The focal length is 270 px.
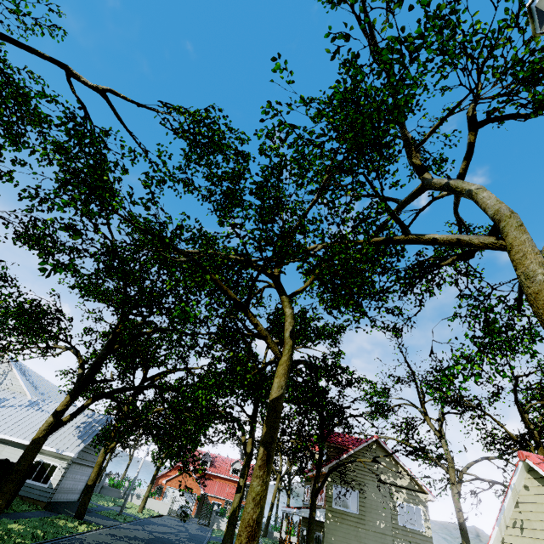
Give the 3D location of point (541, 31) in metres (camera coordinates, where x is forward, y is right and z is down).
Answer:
(3.61, 3.59, -3.19)

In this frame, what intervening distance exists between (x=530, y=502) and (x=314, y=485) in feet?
36.6

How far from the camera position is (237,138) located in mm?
11539

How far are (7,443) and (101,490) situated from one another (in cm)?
2387

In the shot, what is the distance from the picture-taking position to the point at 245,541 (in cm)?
795

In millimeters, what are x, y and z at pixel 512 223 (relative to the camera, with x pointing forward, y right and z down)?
(9945, 8780, -1756)

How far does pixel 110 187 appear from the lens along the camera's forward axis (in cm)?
1002

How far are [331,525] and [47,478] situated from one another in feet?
69.2

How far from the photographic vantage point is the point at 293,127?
12266 mm

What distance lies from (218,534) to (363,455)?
73.9 ft

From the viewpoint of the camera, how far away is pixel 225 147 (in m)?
11.9

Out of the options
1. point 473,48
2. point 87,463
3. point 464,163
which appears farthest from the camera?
point 87,463

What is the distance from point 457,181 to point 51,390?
44171 mm

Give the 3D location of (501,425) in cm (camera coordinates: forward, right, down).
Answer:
(2725, 2295, 1537)

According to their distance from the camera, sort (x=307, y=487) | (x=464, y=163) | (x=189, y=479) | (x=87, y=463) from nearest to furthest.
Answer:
(x=464, y=163)
(x=87, y=463)
(x=307, y=487)
(x=189, y=479)

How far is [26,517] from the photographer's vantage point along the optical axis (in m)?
15.7

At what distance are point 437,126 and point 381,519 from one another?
27.2 metres

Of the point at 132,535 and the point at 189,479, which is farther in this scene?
the point at 189,479

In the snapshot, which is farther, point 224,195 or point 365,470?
point 365,470

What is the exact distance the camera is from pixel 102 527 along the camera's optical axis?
62.0 feet

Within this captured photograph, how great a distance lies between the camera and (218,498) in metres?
47.3

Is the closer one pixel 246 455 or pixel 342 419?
pixel 342 419

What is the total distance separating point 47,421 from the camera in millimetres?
12773
